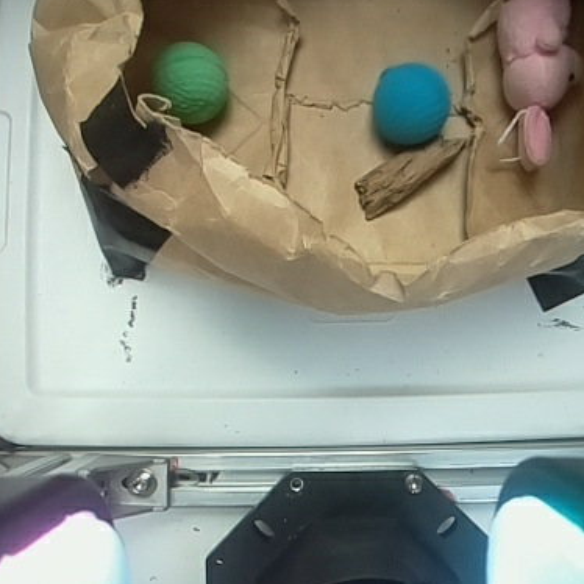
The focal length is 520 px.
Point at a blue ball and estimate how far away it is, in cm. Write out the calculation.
Pixel: (411, 92)
Edges: (412, 64), (412, 144)
Size in the image = 144 − 64 = 80 px
Real size ≈ 3.9 cm
Distance = focal length × real size / size in the image = 520 × 3.9 / 80 = 25.4 cm
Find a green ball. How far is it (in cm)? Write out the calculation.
Pixel: (189, 72)
Edges: (168, 47), (216, 114)
Size in the image = √((216 − 168)² + (114 − 47)²) = 82 px
Real size ≈ 4.3 cm
Distance = focal length × real size / size in the image = 520 × 4.3 / 82 = 27.3 cm
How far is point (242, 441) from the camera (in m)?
0.277
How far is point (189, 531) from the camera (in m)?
0.276
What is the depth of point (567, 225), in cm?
16.5
